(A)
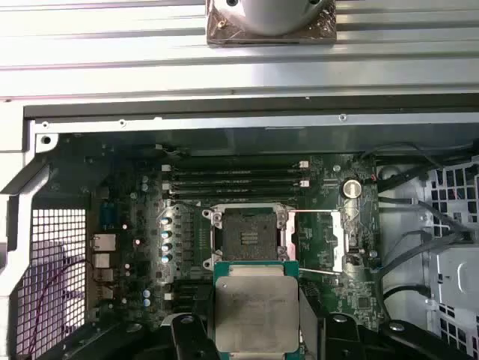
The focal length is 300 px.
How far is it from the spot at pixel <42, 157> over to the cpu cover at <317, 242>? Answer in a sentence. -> It's about 265 mm.
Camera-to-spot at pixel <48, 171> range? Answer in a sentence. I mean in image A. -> That's 203 mm.
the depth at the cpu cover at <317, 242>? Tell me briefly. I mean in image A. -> Estimated at 324 mm.
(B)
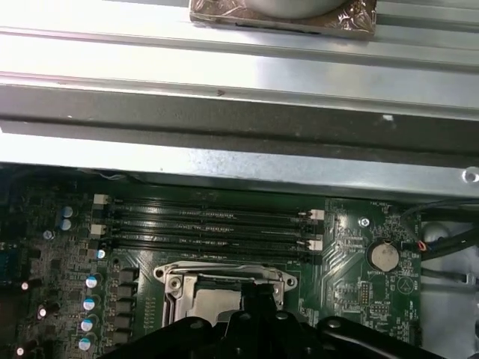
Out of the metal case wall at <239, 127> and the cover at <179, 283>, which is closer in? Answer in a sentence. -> The nearer one is the metal case wall.
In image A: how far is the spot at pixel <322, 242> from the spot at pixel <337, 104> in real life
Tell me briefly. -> Roughly 183 mm in a straight line.
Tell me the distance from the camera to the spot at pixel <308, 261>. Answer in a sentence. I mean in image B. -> The spot at pixel <308, 261> sits about 213 mm away.
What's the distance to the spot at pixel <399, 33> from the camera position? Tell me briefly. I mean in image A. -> Roughly 364 mm from the viewpoint.
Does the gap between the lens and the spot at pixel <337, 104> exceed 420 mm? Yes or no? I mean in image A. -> No
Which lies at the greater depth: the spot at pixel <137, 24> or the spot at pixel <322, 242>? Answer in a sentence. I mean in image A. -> The more distant is the spot at pixel <137, 24>.
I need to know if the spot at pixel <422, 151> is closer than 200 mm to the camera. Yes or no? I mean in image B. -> Yes
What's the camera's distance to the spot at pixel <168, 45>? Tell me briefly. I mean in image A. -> Estimated at 372 mm.
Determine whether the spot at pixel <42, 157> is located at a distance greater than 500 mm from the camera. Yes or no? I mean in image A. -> No
